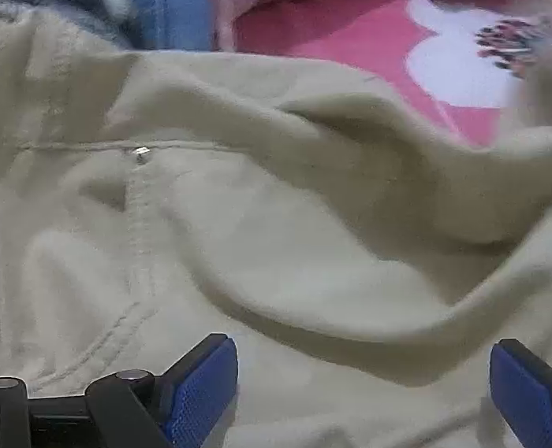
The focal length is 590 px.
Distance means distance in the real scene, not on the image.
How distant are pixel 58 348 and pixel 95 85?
10.2cm

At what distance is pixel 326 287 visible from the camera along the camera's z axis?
20.7 centimetres

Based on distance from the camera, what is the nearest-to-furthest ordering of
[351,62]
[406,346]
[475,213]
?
[406,346] → [475,213] → [351,62]

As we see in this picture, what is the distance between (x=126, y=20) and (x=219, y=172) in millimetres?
130

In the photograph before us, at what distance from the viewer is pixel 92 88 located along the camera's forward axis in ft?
0.729

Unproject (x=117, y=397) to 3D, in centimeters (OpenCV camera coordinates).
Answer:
(-2.9, 3.0, 9.8)

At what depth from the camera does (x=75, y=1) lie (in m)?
0.290

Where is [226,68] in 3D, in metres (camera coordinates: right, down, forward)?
(-0.021, -0.063, 0.236)

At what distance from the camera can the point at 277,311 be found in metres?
0.196

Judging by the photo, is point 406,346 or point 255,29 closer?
point 406,346

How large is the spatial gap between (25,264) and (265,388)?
0.329 ft

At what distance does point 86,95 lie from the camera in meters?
0.222

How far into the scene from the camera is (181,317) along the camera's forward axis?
0.653 ft

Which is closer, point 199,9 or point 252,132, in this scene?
point 252,132

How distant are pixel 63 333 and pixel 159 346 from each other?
35 mm

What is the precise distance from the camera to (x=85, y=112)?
0.224m

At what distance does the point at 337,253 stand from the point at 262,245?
2.9 cm

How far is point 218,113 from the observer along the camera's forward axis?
22.7 centimetres

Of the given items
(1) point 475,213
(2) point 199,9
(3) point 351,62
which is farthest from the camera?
(3) point 351,62

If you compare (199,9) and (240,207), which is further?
(199,9)

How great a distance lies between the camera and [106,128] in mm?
229

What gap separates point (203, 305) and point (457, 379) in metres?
0.089

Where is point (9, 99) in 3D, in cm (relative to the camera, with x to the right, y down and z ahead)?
(-10.4, -4.6, 20.8)
